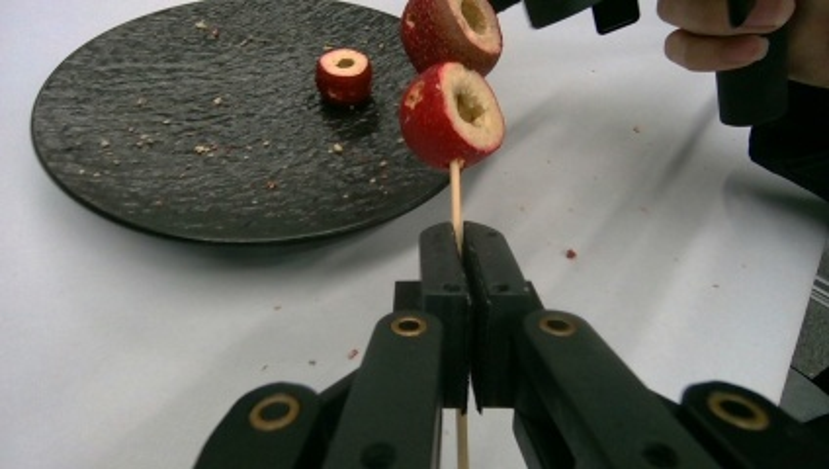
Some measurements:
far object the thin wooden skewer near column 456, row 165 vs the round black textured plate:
The round black textured plate.
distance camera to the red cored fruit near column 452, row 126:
9 cm.
